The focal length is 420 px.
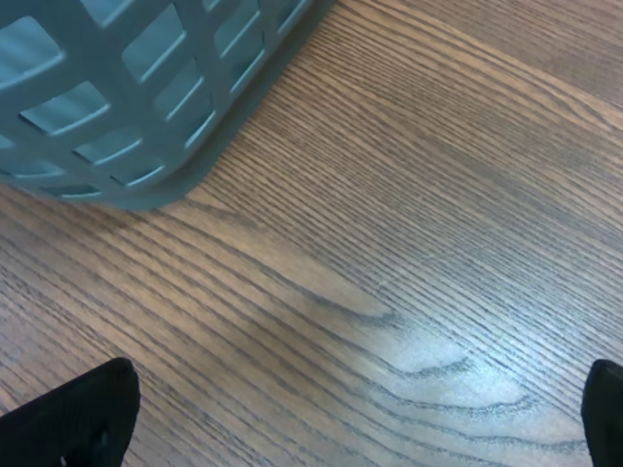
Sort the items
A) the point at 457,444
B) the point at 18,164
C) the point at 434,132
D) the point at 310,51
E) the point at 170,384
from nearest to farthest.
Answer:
the point at 18,164 → the point at 457,444 → the point at 170,384 → the point at 434,132 → the point at 310,51

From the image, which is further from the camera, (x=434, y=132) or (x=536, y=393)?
(x=434, y=132)

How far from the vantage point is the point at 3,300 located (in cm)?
21.2

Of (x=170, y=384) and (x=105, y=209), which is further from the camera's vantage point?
(x=105, y=209)

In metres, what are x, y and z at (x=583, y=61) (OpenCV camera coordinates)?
(0.155, -0.099, 0.225)

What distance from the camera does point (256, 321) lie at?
196mm

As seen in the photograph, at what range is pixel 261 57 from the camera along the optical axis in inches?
7.27

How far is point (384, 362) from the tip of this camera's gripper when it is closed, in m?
0.095

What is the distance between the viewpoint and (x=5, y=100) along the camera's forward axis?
108 mm

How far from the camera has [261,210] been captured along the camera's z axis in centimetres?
21.3

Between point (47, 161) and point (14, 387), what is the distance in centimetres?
12.1

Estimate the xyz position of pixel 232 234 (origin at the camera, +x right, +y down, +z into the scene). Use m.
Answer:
(-0.038, 0.000, 0.211)

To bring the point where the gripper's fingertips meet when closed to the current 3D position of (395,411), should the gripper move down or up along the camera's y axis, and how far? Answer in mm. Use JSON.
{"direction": "down", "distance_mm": 43}

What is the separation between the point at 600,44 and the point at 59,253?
0.313 meters

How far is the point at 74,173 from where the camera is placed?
5.77 inches

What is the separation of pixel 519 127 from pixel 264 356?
0.572 ft

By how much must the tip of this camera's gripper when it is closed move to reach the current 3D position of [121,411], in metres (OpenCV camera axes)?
(-0.049, 0.004, -0.001)

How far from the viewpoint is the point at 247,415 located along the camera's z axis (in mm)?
184

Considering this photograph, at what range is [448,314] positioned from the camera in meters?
0.188

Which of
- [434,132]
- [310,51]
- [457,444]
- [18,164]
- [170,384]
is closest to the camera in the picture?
[18,164]

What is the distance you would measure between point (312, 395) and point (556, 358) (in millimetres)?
110

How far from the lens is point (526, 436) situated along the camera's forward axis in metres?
0.168

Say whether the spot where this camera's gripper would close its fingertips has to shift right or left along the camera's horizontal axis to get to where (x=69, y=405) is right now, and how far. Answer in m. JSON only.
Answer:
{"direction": "left", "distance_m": 0.051}

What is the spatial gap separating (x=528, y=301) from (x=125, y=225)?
19.8 centimetres

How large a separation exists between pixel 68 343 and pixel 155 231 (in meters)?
0.062

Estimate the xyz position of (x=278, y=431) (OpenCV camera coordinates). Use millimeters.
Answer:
(-14, 84, 180)

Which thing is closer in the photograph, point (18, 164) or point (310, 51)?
point (18, 164)
